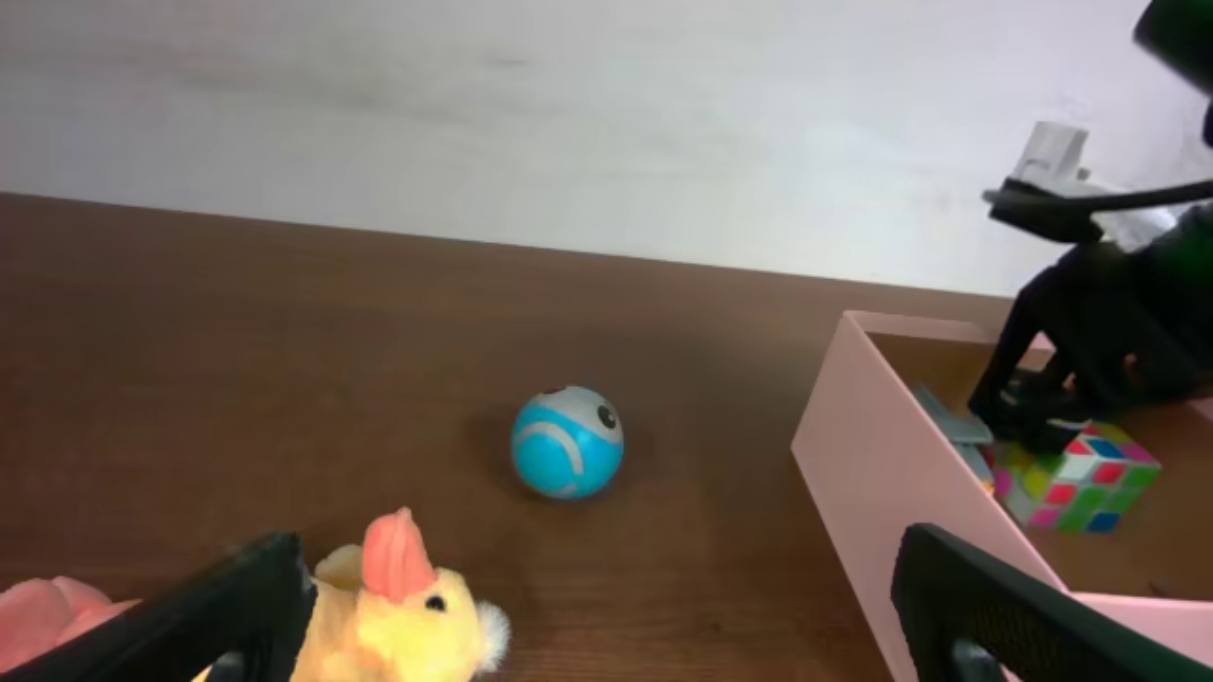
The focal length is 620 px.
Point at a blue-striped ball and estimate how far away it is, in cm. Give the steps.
Location: (565, 448)
Edges: (512, 442), (622, 442)
Span in the image = 622 − 512 = 110 px
Actual span ≈ 5.5 cm
Distance from the camera = focal length × actual span ÷ span in the image = 620 × 5.5 ÷ 110 = 31.0 cm
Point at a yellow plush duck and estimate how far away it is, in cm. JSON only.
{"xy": [402, 628], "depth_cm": 20.7}
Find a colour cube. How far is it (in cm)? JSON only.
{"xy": [1068, 491], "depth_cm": 33.4}
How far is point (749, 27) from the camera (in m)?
0.529
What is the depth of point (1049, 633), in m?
0.064
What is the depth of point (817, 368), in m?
0.489
